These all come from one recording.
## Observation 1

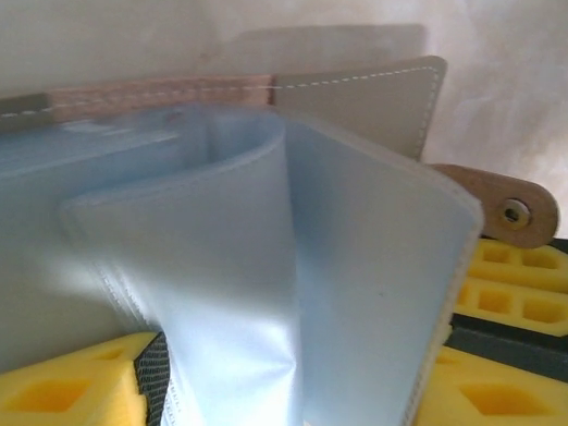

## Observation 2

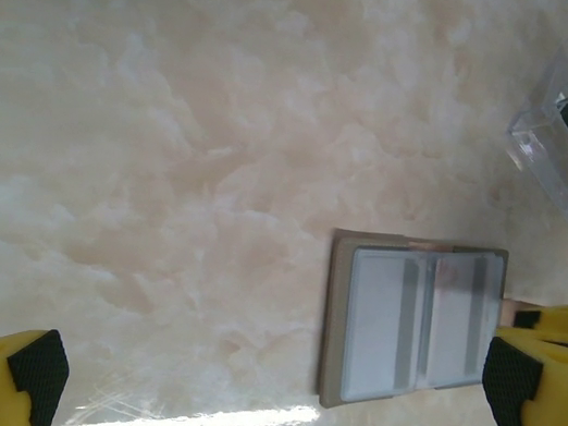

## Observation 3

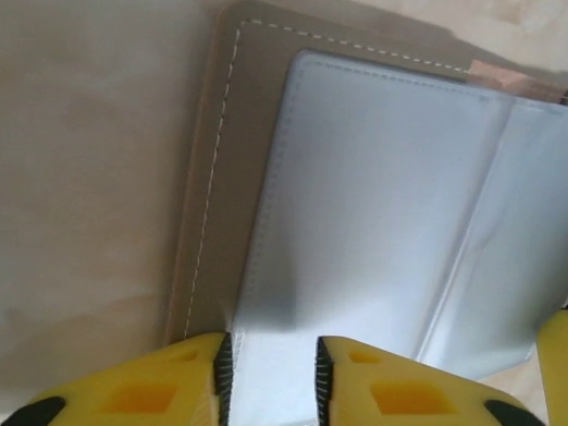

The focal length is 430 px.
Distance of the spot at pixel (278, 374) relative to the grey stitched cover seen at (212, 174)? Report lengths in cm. 5.6
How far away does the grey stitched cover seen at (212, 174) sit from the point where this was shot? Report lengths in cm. 8.0
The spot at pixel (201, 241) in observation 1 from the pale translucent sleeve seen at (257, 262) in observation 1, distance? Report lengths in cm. 1.5
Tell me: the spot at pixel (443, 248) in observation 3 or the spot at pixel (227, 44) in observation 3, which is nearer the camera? spot at pixel (227, 44) in observation 3
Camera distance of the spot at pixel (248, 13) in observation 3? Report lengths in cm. 7.1
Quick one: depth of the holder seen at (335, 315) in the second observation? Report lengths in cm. 26.3
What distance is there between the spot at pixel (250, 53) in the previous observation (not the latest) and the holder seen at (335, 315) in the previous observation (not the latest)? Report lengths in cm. 16.0
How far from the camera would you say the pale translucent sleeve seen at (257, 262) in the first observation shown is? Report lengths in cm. 9.3
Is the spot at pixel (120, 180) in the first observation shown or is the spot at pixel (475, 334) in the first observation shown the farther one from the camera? spot at pixel (475, 334) in the first observation shown
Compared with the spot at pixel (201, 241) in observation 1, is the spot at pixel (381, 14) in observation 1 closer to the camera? no
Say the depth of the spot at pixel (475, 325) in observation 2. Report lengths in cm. 31.5
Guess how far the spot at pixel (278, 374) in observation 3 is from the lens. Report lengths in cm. 10.8
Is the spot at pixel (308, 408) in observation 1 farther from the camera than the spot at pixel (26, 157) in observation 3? yes
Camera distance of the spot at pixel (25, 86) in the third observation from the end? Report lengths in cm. 7.0
